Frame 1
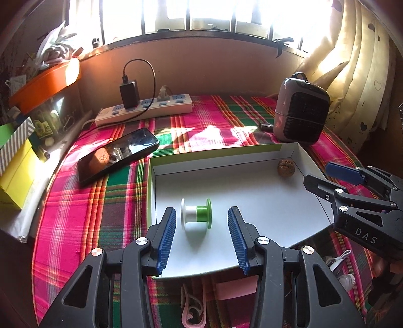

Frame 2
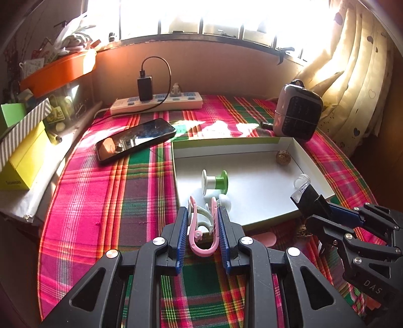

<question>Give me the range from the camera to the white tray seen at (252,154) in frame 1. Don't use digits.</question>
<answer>twenty-two centimetres</answer>
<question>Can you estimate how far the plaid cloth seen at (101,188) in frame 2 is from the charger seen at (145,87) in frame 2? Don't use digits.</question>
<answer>twenty-eight centimetres</answer>
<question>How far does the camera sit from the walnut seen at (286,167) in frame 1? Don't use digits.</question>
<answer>twenty centimetres</answer>
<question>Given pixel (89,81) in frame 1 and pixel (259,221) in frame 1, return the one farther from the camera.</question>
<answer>pixel (89,81) in frame 1</answer>
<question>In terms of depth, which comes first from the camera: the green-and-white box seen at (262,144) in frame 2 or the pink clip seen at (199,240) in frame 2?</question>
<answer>the pink clip</answer>
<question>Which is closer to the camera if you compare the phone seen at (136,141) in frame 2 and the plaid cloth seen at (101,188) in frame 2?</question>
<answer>the plaid cloth</answer>
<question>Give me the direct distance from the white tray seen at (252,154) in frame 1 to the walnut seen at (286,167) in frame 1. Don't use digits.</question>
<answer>six centimetres</answer>
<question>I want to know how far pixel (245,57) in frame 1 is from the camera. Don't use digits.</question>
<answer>thirty-nine centimetres</answer>
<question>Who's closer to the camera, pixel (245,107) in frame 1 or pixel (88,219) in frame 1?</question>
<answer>pixel (88,219) in frame 1</answer>
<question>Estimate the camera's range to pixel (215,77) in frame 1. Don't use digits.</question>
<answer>forty-four centimetres</answer>
